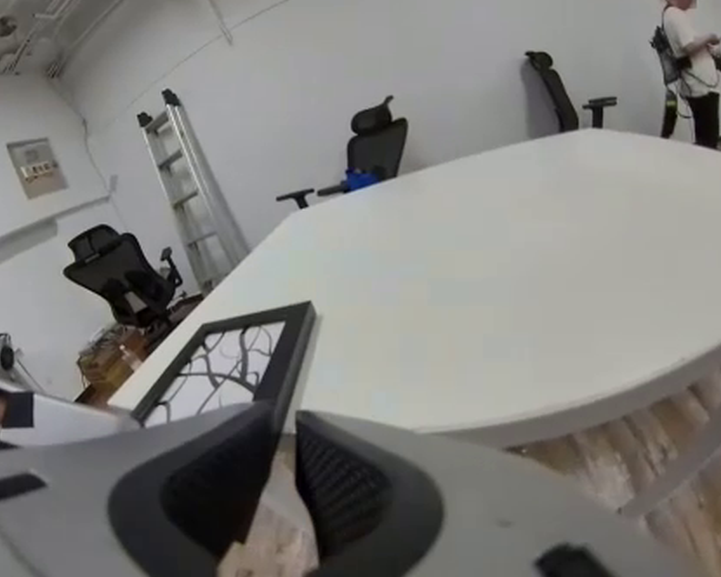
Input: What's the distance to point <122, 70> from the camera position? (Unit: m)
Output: 1.22 m
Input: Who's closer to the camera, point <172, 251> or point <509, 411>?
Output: Point <509, 411>
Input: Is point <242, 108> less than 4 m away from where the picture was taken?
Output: Yes
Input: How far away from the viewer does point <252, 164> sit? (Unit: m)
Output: 1.83 m
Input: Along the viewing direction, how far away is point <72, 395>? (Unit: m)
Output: 1.16 m
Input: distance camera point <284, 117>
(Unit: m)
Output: 1.69 m
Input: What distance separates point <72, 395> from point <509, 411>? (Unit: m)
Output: 2.58 m
